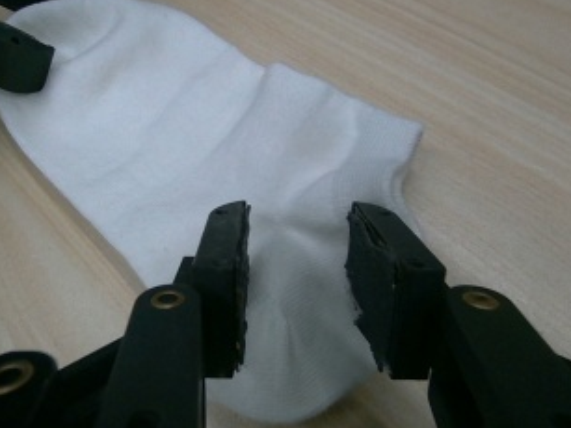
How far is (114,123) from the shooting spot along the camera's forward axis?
141 mm

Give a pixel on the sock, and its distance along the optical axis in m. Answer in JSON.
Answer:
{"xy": [177, 127], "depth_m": 0.135}

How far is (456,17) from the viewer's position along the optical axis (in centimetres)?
15.3

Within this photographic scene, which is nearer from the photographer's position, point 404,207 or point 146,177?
point 404,207

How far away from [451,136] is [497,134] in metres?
0.014

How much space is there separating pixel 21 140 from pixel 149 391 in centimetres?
13.5

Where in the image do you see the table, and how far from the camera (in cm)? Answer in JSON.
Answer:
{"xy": [542, 108], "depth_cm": 13.4}

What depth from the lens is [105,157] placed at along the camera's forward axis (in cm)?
13.5

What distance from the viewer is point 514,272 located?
0.115 m

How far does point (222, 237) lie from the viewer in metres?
0.078

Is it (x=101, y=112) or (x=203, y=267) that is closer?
(x=203, y=267)

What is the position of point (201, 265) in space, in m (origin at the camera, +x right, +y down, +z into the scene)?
(-0.014, 0.009, 0.069)

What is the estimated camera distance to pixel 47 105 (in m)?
0.144

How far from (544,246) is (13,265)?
165 mm

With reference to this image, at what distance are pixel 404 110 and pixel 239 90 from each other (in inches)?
2.24

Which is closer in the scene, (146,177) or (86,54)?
(146,177)

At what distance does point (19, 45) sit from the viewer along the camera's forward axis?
0.403 ft

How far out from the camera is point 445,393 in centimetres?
6.6

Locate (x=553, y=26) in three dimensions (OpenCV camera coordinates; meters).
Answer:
(0.095, -0.066, 0.147)
